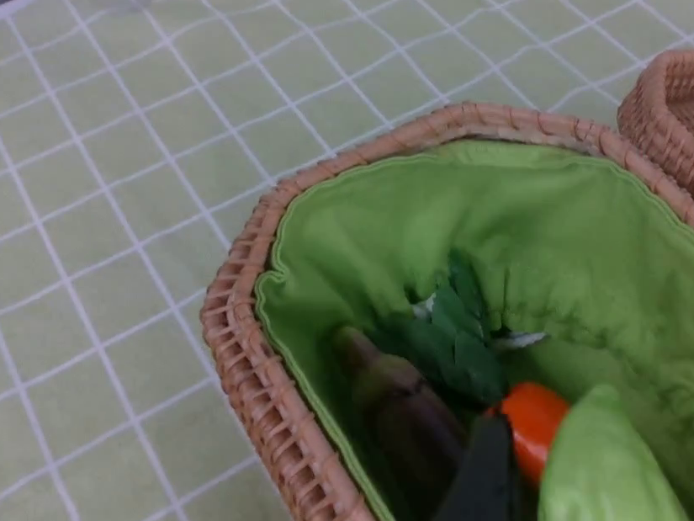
- range to the spot at <622, 77> (cm): 47.4
- the spot at <679, 233> depth (cm): 25.0
- viewer distance to the spot at <159, 466> (cm): 36.6
- Euclidean distance the spot at <319, 326> to the spot at <159, 466> (cm): 12.2
- the spot at <88, 295> depth estimate (cm): 42.9
- camera range to the spot at <319, 326> (cm): 30.0
- measured distance the spot at <622, 77> to the spot at <679, 233> (cm): 25.6
